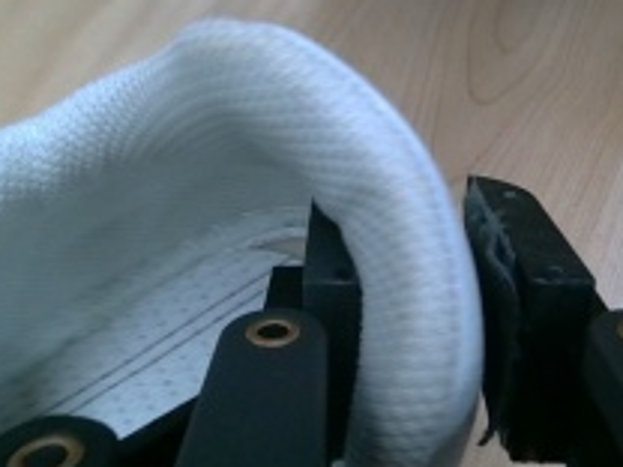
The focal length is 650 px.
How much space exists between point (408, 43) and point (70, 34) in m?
0.101

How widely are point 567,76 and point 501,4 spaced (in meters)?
0.032

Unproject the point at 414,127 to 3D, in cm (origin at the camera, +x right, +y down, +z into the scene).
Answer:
(3.1, -3.2, 19.1)

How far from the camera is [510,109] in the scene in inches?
7.68

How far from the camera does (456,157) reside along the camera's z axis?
0.619 feet

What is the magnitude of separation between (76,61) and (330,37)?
2.94 inches

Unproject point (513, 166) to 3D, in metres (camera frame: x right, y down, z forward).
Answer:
(0.060, -0.020, 0.189)

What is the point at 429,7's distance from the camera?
0.204 metres

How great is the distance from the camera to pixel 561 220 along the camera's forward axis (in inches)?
7.28

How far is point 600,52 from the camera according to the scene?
204 mm

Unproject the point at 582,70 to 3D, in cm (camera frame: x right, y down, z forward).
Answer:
(8.7, -5.2, 20.1)

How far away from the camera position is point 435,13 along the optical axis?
8.03 inches

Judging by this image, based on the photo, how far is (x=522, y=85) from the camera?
0.198m

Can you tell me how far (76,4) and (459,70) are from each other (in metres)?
0.117

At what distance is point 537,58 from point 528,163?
38mm

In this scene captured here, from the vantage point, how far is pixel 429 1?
205 millimetres

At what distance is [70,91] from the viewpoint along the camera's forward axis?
0.610 ft

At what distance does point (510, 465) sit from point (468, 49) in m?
0.123
